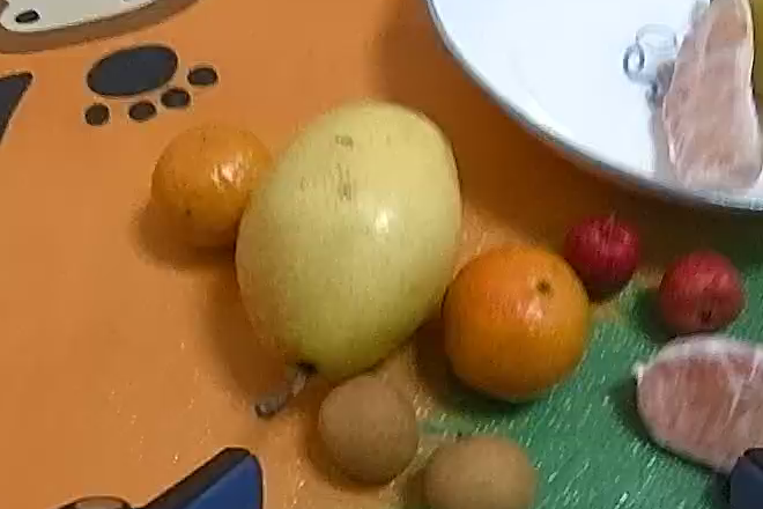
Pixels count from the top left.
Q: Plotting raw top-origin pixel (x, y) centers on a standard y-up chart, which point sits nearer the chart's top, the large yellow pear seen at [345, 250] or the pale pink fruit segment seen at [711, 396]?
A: the pale pink fruit segment
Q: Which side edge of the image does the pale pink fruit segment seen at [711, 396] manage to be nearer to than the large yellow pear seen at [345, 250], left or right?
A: right
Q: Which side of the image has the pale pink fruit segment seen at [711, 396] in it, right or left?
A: right
